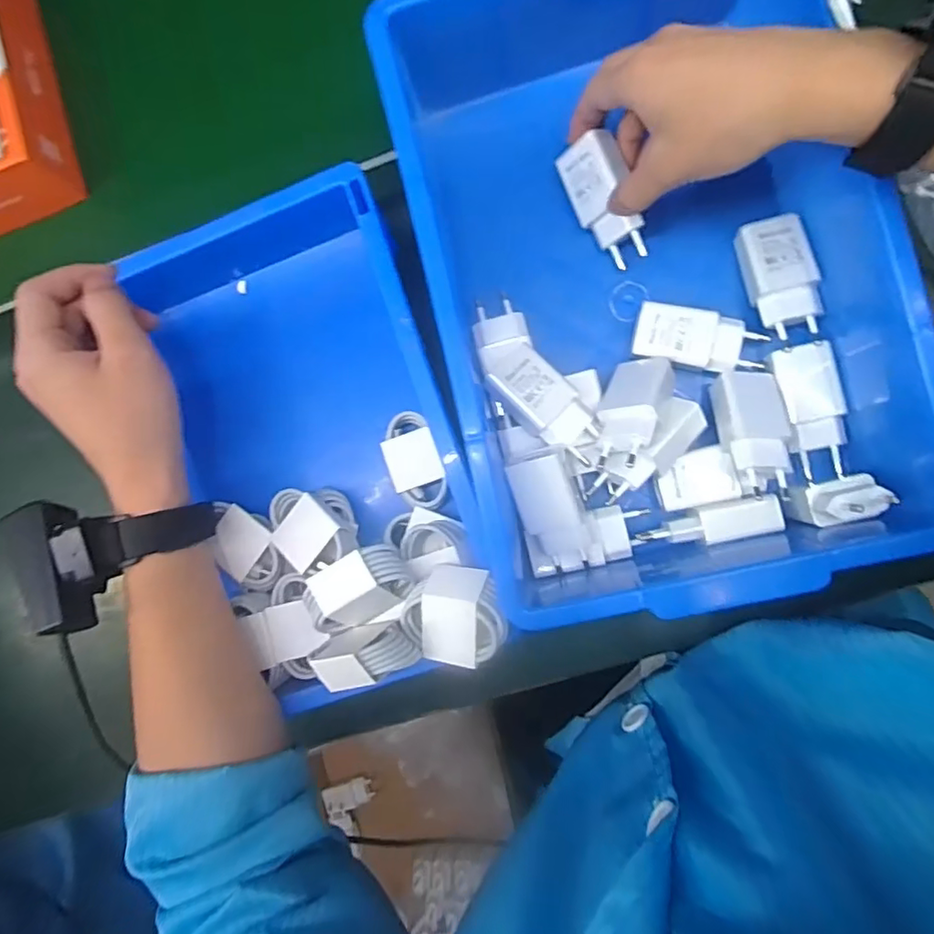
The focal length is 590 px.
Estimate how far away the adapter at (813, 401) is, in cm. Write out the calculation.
Endpoints: (805, 343), (840, 478)
Actual span ≈ 8.8 cm
Span in pixels = √((840 − 805)² + (478 − 343)²) = 139 px
Distance from the camera = focal length × actual span ÷ span in pixels = 590 × 8.8 ÷ 139 = 37.4 cm
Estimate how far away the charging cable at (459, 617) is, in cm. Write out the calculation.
Endpoints: (399, 622), (505, 622)
Actual span ≈ 6.1 cm
Span in pixels = 505 − 399 = 106 px
Distance from the camera = focal length × actual span ÷ span in pixels = 590 × 6.1 ÷ 106 = 34.0 cm
